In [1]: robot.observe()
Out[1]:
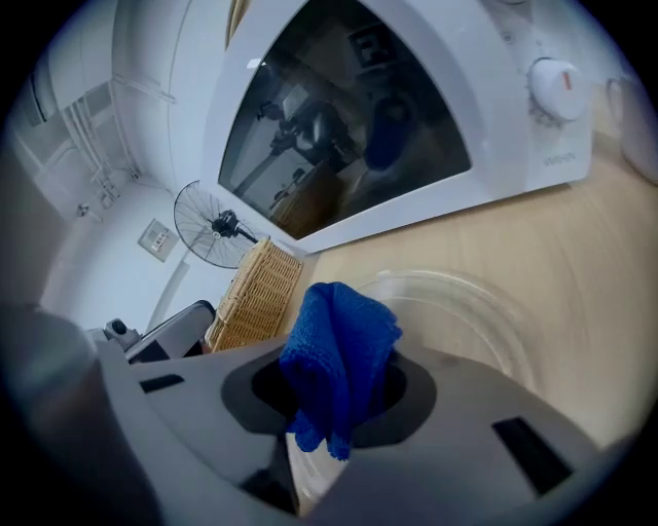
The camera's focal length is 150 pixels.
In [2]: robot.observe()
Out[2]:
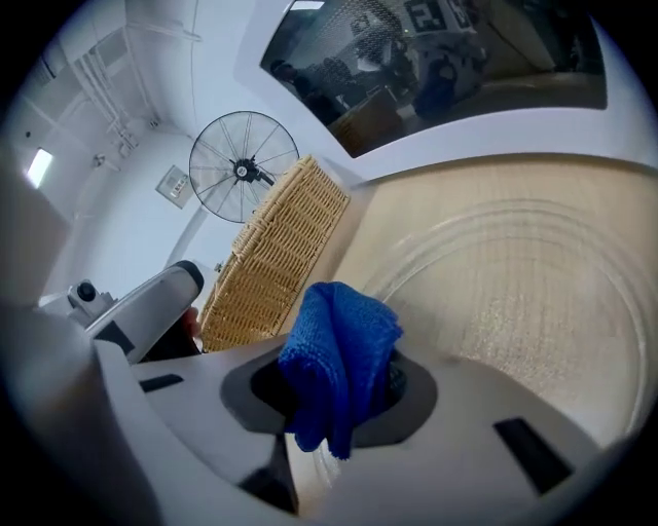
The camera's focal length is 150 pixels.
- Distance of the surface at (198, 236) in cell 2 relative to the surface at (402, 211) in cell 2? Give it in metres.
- Roughly 2.895 m.
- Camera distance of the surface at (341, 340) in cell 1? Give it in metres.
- Maybe 0.084 m.
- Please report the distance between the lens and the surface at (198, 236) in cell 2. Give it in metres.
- Looks like 2.045 m.
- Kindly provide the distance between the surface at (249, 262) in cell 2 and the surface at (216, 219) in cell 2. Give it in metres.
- They're about 2.758 m apart.
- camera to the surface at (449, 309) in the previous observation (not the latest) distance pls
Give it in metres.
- 0.105 m, roughly.
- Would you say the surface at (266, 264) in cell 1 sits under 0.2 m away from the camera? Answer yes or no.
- no
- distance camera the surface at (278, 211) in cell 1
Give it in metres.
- The surface at (278, 211) in cell 1 sits about 0.226 m away.
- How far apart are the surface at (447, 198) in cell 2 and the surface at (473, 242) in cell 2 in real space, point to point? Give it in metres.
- I'd say 0.057 m.
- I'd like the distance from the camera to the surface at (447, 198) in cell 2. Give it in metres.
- 0.124 m, roughly.
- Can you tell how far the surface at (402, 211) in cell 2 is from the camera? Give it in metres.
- Depth: 0.159 m.
